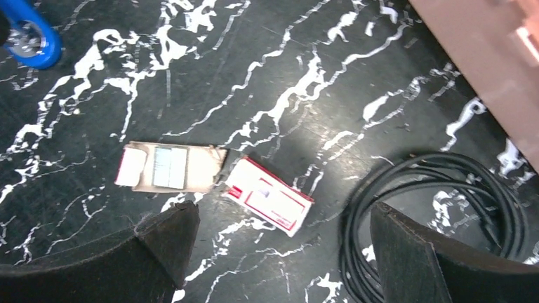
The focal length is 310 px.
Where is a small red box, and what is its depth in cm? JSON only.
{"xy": [270, 195], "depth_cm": 23.7}
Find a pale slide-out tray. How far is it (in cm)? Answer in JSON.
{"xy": [168, 167], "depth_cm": 25.3}
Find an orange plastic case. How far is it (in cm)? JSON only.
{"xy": [519, 84], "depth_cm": 19.1}
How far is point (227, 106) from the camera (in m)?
0.254
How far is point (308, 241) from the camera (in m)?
0.268
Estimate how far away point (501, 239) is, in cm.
26.0
